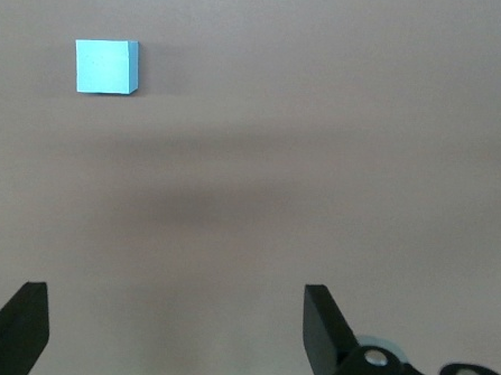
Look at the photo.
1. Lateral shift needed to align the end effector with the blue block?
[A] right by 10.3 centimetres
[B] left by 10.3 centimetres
B
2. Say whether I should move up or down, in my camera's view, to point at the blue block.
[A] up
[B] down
A
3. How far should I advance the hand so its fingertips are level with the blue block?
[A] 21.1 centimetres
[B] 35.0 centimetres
B
